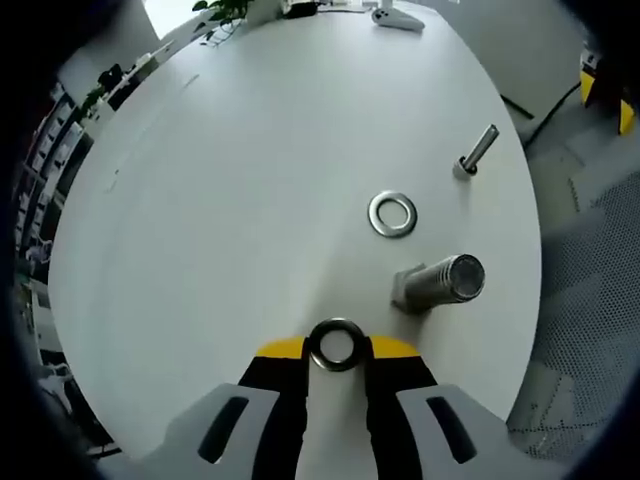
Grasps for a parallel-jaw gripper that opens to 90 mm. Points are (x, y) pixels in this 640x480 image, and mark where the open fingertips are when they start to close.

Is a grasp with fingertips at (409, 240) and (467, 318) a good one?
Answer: Yes

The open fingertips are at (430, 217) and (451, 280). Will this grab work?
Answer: No

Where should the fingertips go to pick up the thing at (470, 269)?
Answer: [[422, 253], [444, 318]]

